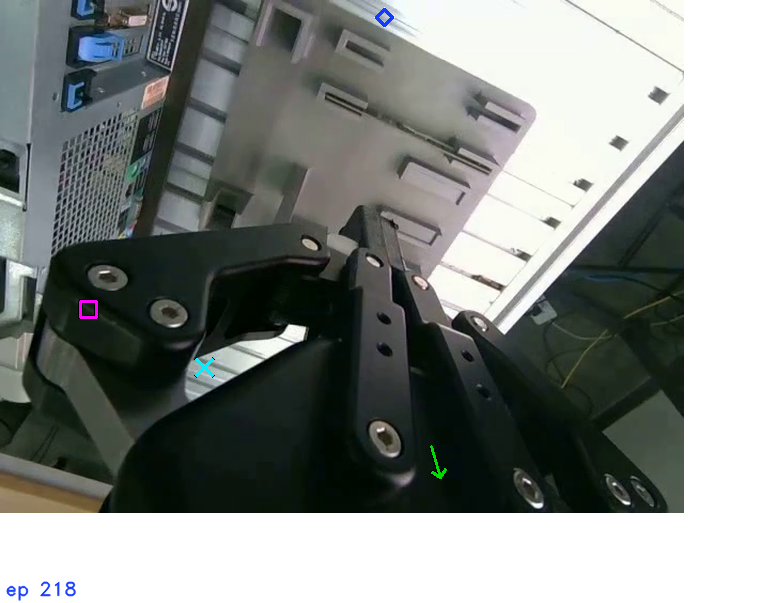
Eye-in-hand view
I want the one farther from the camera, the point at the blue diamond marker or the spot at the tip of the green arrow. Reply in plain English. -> Between the point at the blue diamond marker and the spot at the tip of the green arrow, the one lying at greater depth is the point at the blue diamond marker.
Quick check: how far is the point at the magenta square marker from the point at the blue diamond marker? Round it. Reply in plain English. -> The point at the blue diamond marker lies at a distance from the point at the magenta square marker of about 29cm.
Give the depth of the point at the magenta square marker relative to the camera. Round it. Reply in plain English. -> By my estimate, the point at the magenta square marker is 7cm from the camera.
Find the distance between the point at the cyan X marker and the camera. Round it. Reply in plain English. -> Looking through the camera, the point at the cyan X marker is about 49cm away.
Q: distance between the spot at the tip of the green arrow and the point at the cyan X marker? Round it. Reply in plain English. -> A straight line from the spot at the tip of the green arrow to the point at the cyan X marker would be 46cm long.
